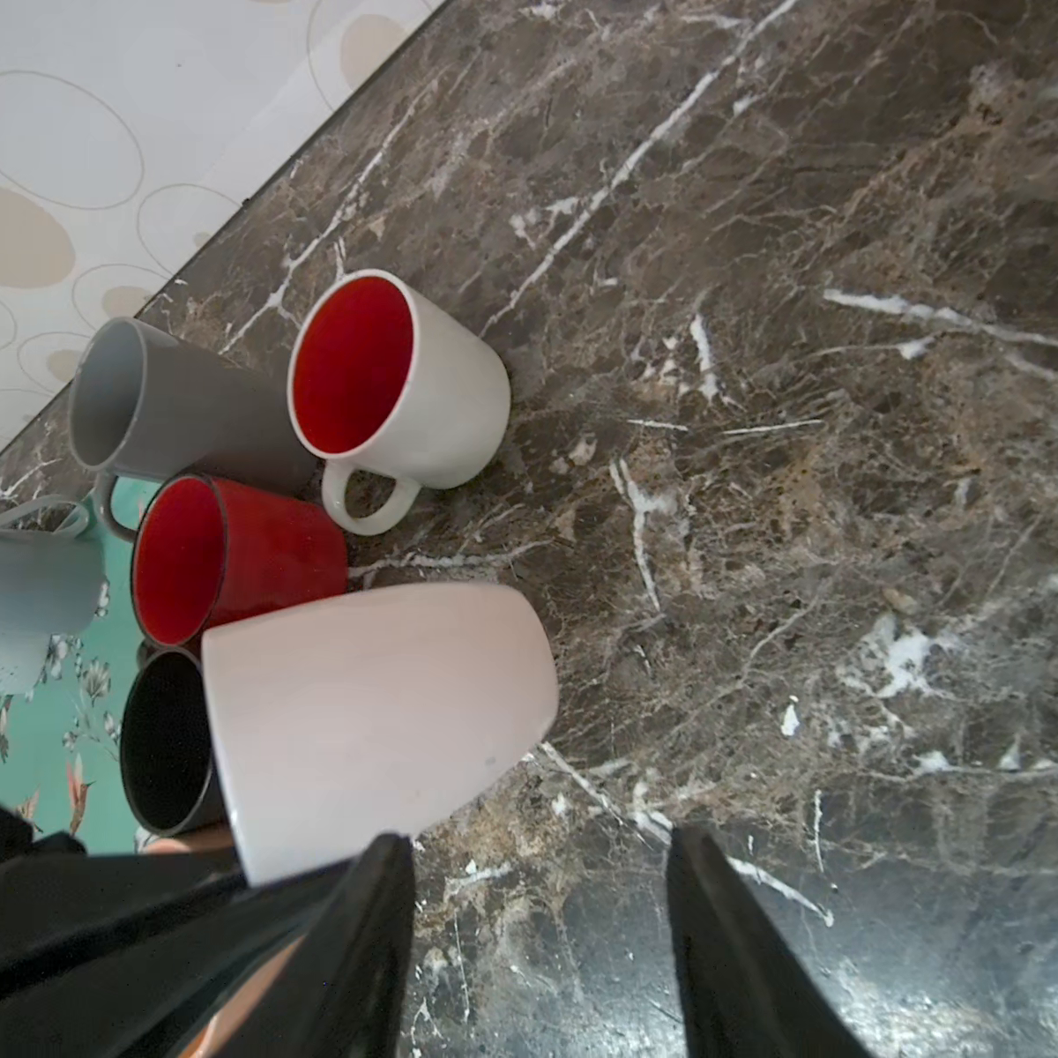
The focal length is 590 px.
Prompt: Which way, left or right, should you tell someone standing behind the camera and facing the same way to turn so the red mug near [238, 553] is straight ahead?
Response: left

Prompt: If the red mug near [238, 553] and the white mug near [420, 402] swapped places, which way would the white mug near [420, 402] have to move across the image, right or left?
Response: left

